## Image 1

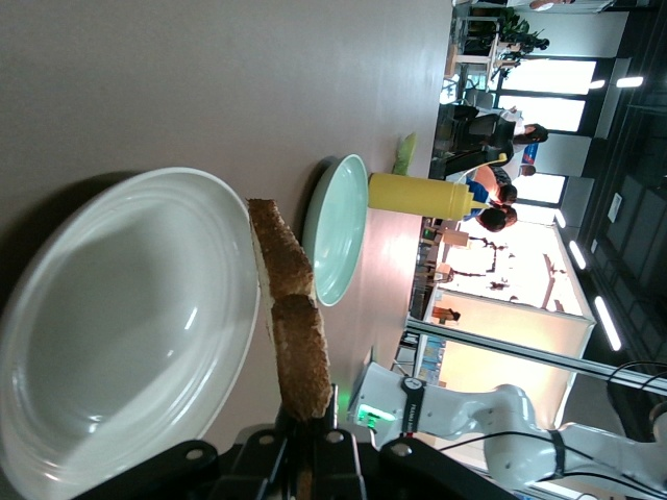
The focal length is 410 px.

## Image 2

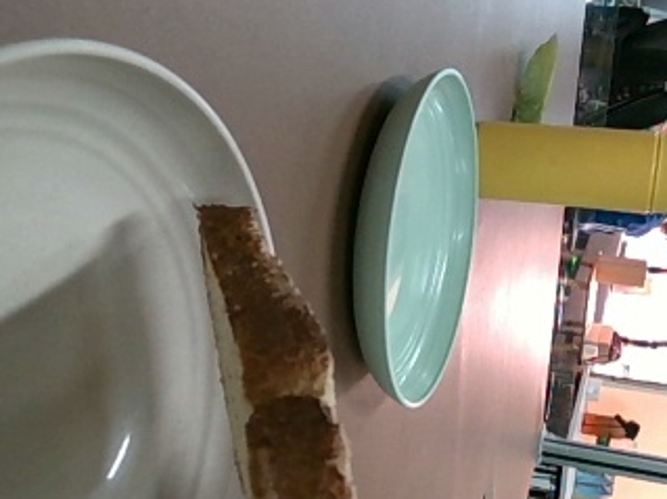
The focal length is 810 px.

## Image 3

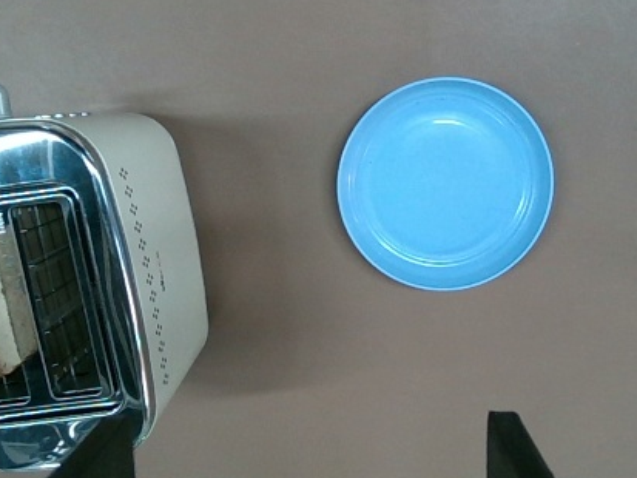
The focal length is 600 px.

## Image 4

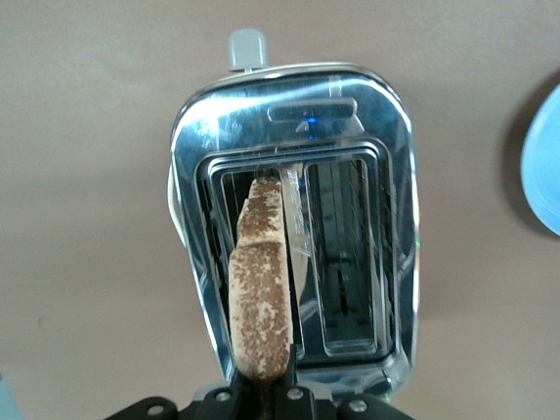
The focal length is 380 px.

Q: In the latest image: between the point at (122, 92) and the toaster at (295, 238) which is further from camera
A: The point at (122, 92)
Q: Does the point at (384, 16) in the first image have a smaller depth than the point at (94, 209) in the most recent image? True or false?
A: False
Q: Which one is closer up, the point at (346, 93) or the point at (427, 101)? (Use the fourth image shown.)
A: The point at (346, 93)
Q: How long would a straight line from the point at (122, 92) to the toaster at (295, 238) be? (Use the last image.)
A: About 27.9 cm
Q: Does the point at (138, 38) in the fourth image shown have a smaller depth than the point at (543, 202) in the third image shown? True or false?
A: True
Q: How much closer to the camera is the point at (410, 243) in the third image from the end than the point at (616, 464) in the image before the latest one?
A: 10.2 cm
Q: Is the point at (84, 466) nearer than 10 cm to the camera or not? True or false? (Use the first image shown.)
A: False
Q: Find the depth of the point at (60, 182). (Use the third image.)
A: About 39.7 cm
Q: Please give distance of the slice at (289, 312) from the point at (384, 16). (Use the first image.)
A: About 65.0 cm
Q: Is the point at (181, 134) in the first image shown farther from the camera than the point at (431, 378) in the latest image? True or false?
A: False
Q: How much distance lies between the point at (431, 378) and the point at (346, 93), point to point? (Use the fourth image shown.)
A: About 42.6 cm
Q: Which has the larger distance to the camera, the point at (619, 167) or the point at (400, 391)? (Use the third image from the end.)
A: The point at (619, 167)
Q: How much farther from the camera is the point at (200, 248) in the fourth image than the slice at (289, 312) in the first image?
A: 11.3 cm
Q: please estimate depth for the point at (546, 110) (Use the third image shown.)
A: About 54.4 cm
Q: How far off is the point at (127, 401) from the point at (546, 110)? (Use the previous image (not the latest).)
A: About 43.5 cm
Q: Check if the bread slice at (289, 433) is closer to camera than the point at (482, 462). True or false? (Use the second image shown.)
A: True
